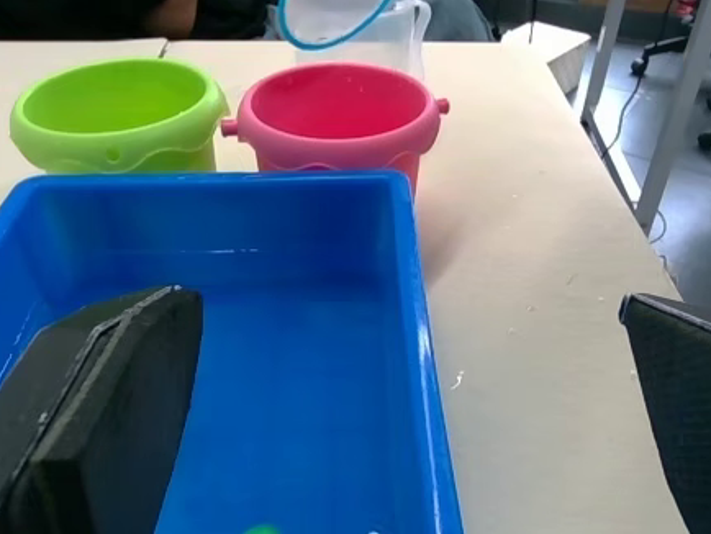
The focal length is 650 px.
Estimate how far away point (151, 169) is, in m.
0.36
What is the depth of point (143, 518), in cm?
7.4
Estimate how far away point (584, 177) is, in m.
0.49
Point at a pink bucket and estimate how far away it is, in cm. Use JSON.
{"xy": [326, 115], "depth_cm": 42.3}
